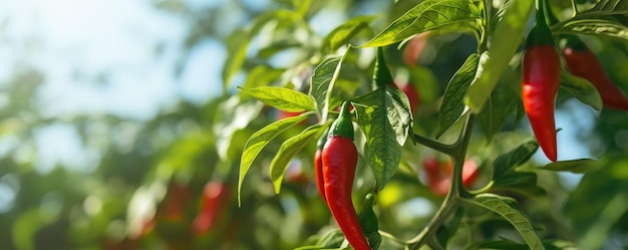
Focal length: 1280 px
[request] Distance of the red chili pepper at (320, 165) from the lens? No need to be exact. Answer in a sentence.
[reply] The depth of the red chili pepper at (320, 165) is 754mm.
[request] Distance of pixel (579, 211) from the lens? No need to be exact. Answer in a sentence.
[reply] The depth of pixel (579, 211) is 565mm.
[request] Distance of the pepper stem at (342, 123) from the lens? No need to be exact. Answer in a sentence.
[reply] The depth of the pepper stem at (342, 123) is 738mm.
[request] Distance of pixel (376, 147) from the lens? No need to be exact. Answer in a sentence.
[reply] The depth of pixel (376, 147) is 701mm.
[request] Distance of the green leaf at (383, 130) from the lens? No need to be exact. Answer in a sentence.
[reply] The depth of the green leaf at (383, 130) is 708mm.
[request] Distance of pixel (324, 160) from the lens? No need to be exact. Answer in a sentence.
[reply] The depth of pixel (324, 160) is 735mm.
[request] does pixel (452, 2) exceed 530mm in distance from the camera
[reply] yes
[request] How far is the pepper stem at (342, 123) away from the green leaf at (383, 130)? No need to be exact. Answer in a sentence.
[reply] Measured in 3D, the distance from the pepper stem at (342, 123) to the green leaf at (383, 130) is 37mm.
